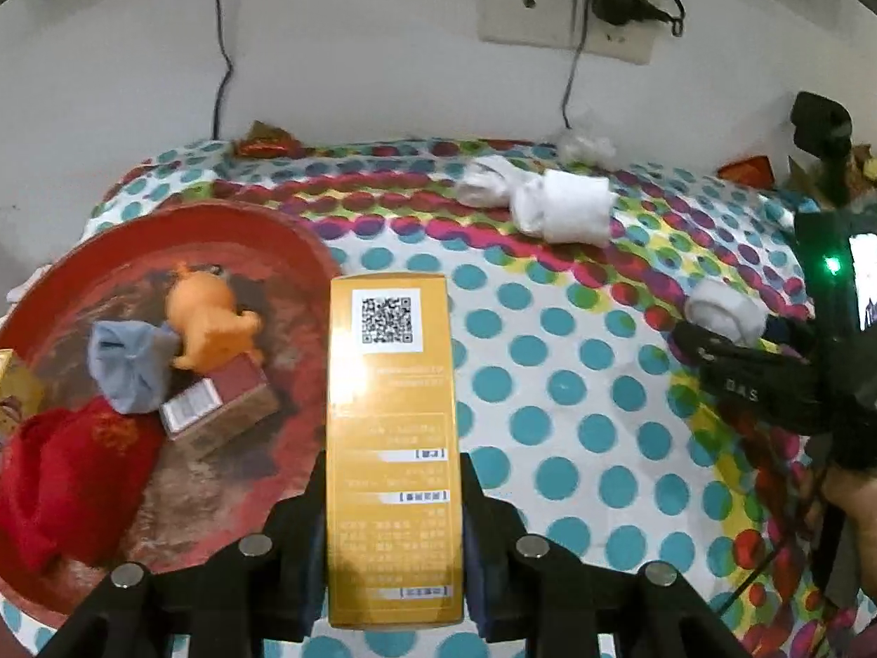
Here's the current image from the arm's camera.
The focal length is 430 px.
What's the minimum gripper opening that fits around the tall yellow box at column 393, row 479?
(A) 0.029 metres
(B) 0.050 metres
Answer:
A
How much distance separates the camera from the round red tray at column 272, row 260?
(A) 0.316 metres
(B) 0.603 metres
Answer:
A
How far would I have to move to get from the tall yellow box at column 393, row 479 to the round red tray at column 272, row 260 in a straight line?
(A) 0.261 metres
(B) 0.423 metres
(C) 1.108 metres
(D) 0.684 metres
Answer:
A
